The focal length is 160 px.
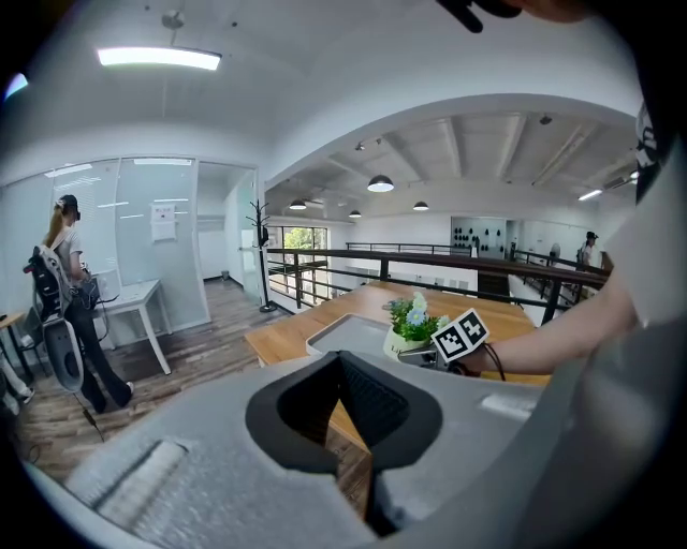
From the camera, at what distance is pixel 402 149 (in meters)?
3.823

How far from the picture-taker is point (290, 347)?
0.492 m

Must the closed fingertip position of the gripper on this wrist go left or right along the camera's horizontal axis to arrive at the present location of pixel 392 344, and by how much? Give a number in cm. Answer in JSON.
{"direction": "right", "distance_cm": 13.3}

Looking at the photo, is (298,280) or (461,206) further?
(461,206)

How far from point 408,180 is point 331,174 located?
9.833 feet

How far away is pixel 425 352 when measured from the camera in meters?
0.314

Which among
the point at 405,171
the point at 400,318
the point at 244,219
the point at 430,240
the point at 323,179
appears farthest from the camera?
the point at 430,240

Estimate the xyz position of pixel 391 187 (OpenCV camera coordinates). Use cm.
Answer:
(99.8, -170.9, 296.8)

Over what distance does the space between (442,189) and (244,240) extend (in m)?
7.127

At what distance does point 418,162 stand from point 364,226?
419.6 centimetres

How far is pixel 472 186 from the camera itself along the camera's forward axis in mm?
4818

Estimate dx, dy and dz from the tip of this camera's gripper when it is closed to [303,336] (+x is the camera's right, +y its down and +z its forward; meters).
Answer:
(-0.149, 0.184, 0.455)

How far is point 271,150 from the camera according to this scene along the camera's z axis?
7.671 feet

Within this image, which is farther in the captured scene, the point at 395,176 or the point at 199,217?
the point at 395,176

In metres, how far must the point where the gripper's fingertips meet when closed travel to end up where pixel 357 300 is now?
0.807

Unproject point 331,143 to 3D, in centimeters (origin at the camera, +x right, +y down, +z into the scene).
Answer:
(-11.3, -140.1, 148.6)

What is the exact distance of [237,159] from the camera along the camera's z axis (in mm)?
2012

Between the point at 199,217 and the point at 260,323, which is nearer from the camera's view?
the point at 260,323

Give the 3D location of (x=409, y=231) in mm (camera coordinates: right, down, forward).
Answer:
(3085, -1861, 6936)

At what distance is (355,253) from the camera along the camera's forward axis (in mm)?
1632

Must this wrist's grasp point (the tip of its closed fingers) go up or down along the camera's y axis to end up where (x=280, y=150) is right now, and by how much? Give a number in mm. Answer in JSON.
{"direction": "up", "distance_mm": 1969}

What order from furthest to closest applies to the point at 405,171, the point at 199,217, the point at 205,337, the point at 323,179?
the point at 323,179
the point at 405,171
the point at 199,217
the point at 205,337

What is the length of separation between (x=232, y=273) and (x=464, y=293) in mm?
5399

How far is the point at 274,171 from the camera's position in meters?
2.264

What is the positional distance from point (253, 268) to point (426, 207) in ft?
18.743

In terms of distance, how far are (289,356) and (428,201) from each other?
747.5 cm

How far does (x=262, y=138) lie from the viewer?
2.196 metres
